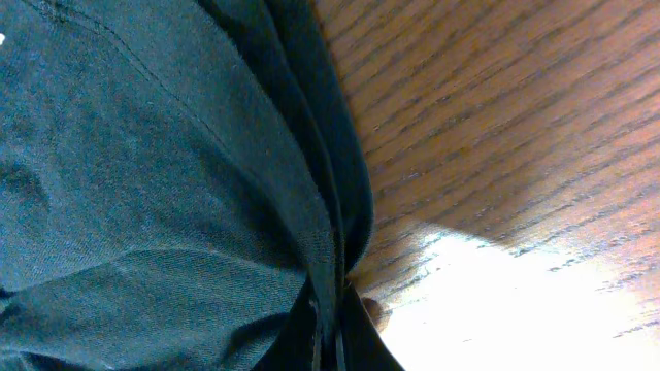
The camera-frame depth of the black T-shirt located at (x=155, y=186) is 96 millimetres.
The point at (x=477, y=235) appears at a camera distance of 83 millimetres.
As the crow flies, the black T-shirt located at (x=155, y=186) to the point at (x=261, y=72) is 46 millimetres.
